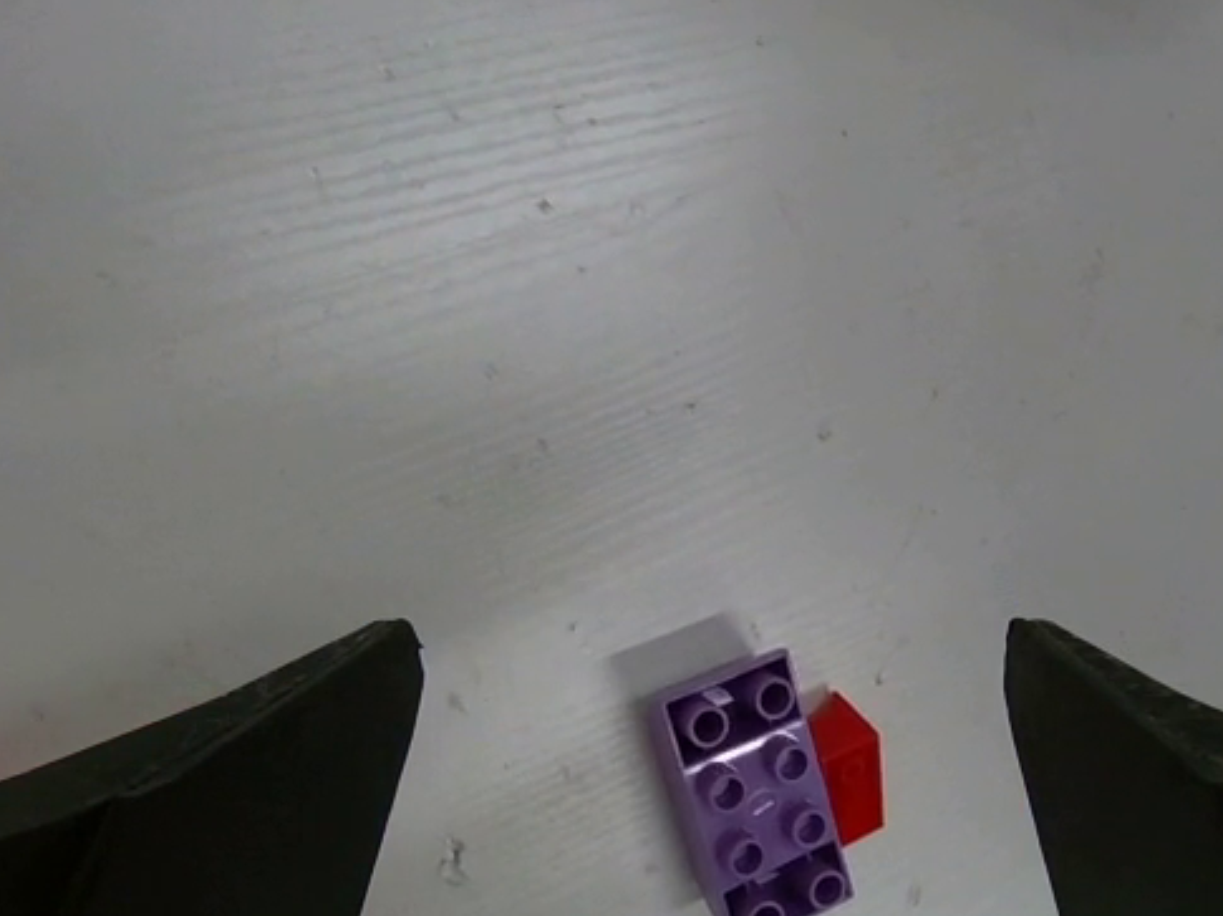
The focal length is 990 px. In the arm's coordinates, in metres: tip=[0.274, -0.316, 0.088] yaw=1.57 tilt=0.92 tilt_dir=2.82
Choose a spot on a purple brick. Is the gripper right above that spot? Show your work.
Purple brick: pixel (732, 745)
Going straight down, the gripper lands at: (587, 596)
Offset right in the picture ≈ 0.027 m
Offset up in the picture ≈ -0.032 m
Picture right, in the arm's axes = (cos(yaw), sin(yaw)) = (cos(1.57), sin(1.57)) = (0.001, 1.000)
Picture up, in the arm's axes = (-sin(yaw), cos(yaw)) = (-1.000, 0.001)
Move = offset right · picture right + offset up · picture up = 0.027 · (0.001, 1.000) + (-0.032) · (-1.000, 0.001) = (0.032, 0.027) m
Target = tip + move = (0.274, -0.316) + (0.032, 0.027) = (0.306, -0.289) m
Length of the move = √(0.032² + 0.027²) = 0.042 m
Lined up (within 0.02 m)? 0.042 ≥ 0.02, so no
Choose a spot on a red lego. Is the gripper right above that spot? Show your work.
Red lego: pixel (846, 740)
Going straight down, the gripper lands at: (587, 596)
Offset right in the picture ≈ 0.057 m
Offset up in the picture ≈ -0.035 m
Picture right, in the arm's axes = (cos(yaw), sin(yaw)) = (cos(1.57), sin(1.57)) = (0.001, 1.000)
Picture up, in the arm's axes = (-sin(yaw), cos(yaw)) = (-1.000, 0.001)
Move = offset right · picture right + offset up · picture up = 0.057 · (0.001, 1.000) + (-0.035) · (-1.000, 0.001) = (0.035, 0.057) m
Target = tip + move = (0.274, -0.316) + (0.035, 0.057) = (0.309, -0.259) m
Length of the move = √(0.035² + 0.057²) = 0.067 m
Lined up (within 0.02 m)? 0.067 ≥ 0.02, so no
